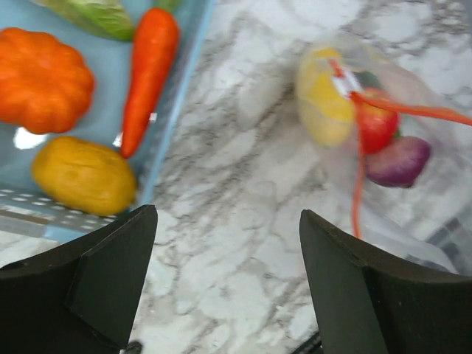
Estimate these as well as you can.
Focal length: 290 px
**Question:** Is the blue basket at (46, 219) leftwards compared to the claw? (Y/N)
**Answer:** Y

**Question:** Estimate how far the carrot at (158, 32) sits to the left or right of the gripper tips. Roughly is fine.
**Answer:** 7 centimeters to the left

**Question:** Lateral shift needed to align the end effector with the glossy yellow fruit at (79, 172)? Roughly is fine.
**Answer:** 13 centimeters to the left

